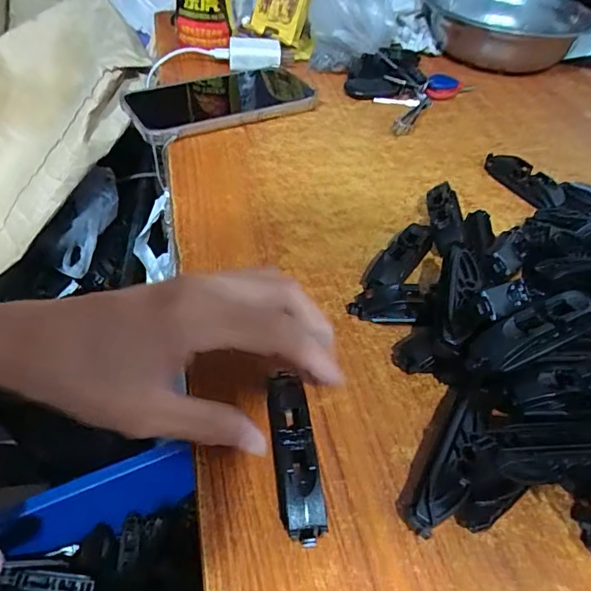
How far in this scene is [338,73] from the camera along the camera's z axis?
0.511 meters

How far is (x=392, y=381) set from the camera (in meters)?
0.257

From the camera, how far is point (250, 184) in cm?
37.1

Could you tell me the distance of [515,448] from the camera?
210mm

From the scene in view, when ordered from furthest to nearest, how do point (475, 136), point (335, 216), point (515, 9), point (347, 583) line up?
point (515, 9) → point (475, 136) → point (335, 216) → point (347, 583)

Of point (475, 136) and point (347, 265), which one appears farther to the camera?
point (475, 136)

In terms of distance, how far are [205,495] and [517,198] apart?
0.326 meters

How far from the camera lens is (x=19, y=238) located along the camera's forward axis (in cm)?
67.8

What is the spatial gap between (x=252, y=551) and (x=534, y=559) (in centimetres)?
11.6

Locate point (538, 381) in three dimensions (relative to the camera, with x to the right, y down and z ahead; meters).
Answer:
(0.111, 0.039, 0.220)

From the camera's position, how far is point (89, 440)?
2.217 ft

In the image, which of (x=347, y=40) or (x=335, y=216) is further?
(x=347, y=40)

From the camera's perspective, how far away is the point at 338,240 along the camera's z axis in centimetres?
33.4

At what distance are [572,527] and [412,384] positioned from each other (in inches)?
3.62

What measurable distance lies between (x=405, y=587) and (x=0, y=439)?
662mm

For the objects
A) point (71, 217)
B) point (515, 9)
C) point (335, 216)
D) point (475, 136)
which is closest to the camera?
point (335, 216)

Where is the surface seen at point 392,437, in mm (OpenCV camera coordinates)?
(47, 68, 234)

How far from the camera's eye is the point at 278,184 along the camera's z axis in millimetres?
374

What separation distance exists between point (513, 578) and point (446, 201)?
225 millimetres

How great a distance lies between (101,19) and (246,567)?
2.521 feet

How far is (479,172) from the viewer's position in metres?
0.405

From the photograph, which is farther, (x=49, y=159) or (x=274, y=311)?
(x=49, y=159)

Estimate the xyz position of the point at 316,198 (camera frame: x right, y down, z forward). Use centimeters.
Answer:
(1.6, -7.2, 36.3)
